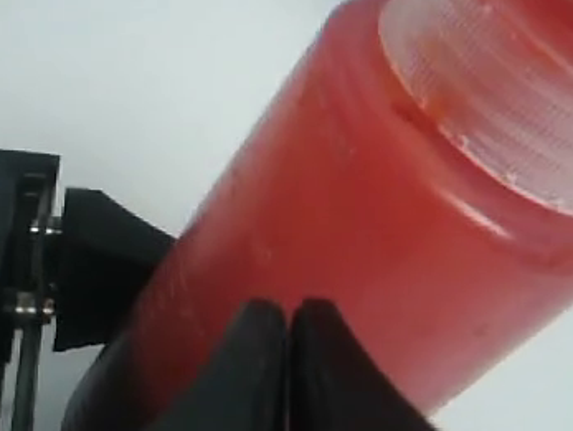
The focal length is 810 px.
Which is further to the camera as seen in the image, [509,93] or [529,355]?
[529,355]

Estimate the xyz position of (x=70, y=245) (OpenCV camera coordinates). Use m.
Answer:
(-0.051, 0.007, 0.192)

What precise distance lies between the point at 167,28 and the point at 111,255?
25.9 centimetres

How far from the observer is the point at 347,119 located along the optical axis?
112 millimetres

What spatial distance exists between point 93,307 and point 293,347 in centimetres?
10.7

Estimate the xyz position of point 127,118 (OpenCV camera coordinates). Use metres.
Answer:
(-0.075, -0.046, 0.381)

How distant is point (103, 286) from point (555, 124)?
128mm

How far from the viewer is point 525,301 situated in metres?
0.113

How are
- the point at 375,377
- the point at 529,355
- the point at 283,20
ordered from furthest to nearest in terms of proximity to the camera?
the point at 283,20
the point at 529,355
the point at 375,377

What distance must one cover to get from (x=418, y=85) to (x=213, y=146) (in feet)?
0.885

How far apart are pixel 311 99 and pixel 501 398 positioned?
0.697 feet

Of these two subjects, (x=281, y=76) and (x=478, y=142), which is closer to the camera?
(x=478, y=142)

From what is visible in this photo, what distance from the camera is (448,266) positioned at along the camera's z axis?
110 mm

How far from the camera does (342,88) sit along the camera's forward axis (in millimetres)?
113

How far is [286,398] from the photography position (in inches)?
4.14

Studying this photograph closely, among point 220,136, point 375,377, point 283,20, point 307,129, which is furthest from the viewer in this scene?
point 283,20

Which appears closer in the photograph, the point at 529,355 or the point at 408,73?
the point at 408,73

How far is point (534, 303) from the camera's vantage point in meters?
0.114

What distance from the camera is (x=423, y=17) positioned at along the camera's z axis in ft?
0.353

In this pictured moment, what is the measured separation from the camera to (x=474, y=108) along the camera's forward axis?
10.4cm

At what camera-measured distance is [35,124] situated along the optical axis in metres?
0.374

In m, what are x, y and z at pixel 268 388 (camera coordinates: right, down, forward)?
(-0.002, 0.019, 0.091)
